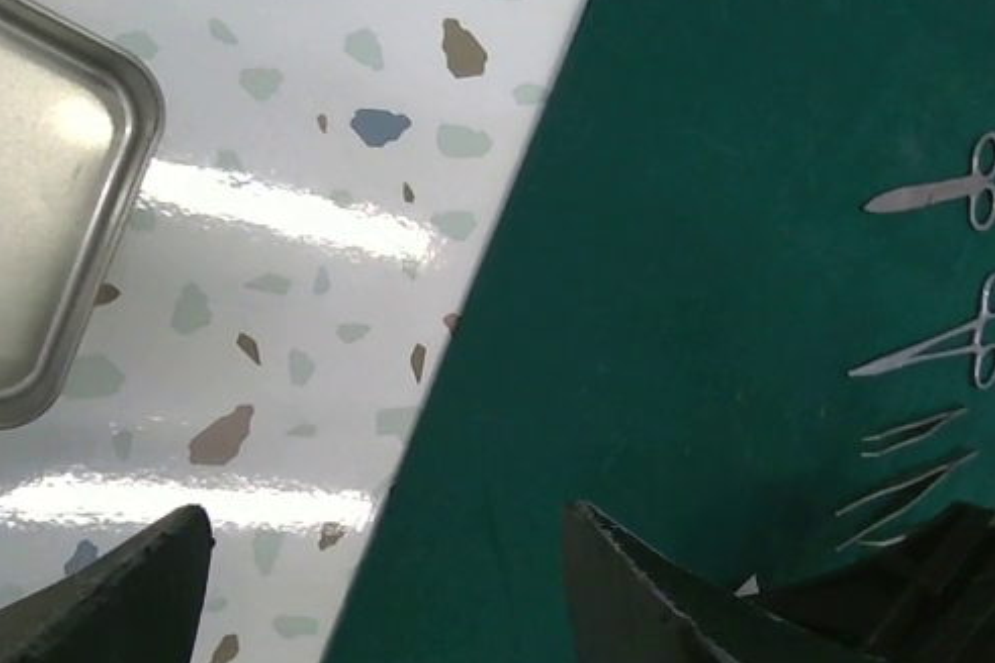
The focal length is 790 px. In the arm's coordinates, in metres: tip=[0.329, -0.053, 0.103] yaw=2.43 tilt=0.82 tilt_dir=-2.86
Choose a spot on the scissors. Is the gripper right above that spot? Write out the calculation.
Scissors: at (979, 182)
Where the gripper would land: (234, 416)
Gap right in the picture ≈ 0.415 m
Gap up in the picture ≈ 0.083 m
Picture right, in the arm's axes = (cos(yaw), sin(yaw)) = (cos(2.43), sin(2.43)) = (-0.757, 0.653)
Picture up, in the arm's axes = (-sin(yaw), cos(yaw)) = (-0.653, -0.757)
Move = gap right × picture right + gap up × picture up = 0.415 × (-0.757, 0.653) + 0.083 × (-0.653, -0.757) = (-0.368, 0.208) m
Target = tip + move = (0.329, -0.053) + (-0.368, 0.208) = (-0.039, 0.155) m
Distance to move = √((-0.368)² + 0.208²) = 0.423 m
Lined up (within 0.02 m)? 0.423 ≥ 0.02, so no
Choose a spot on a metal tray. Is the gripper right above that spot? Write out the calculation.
Metal tray: at (15, 124)
Where the gripper would land: (234, 416)
Gap right in the picture ≈ -0.050 m
Gap up in the picture ≈ 0.077 m
Picture right, in the arm's axes = (cos(yaw), sin(yaw)) = (cos(2.43), sin(2.43)) = (-0.757, 0.653)
Picture up, in the arm's axes = (-sin(yaw), cos(yaw)) = (-0.653, -0.757)
Move = gap right × picture right + gap up × picture up = -0.050 × (-0.757, 0.653) + 0.077 × (-0.653, -0.757) = (-0.012, -0.091) m
Target = tip + move = (0.329, -0.053) + (-0.012, -0.091) = (0.317, -0.144) m
Distance to move = √((-0.012)² + (-0.091)²) = 0.092 m
Lined up (within 0.02 m)? 0.092 ≥ 0.02, so no
